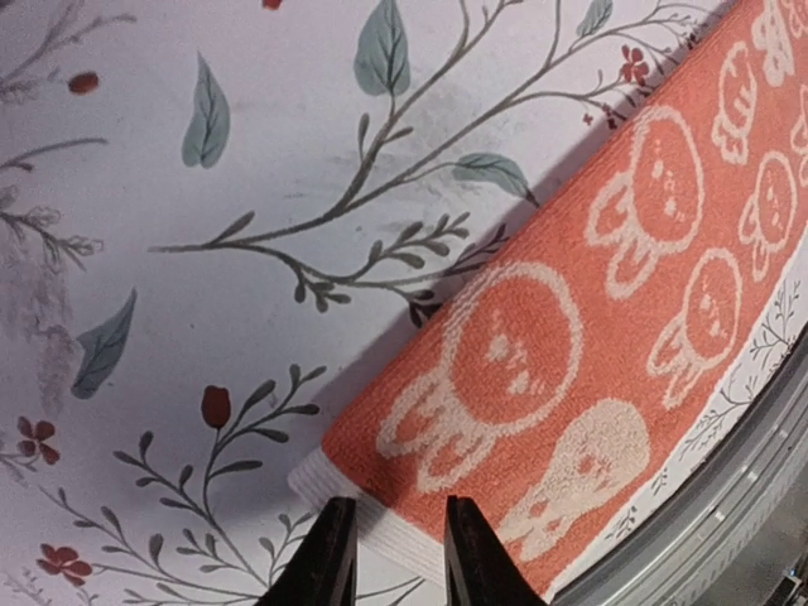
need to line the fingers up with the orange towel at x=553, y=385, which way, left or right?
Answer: Going by the photo, right.
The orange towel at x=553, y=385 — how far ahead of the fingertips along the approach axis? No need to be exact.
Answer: The orange towel at x=553, y=385: 3 cm.
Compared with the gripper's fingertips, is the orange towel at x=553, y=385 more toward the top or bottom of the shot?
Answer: The orange towel at x=553, y=385 is closer to the top edge than the gripper's fingertips.
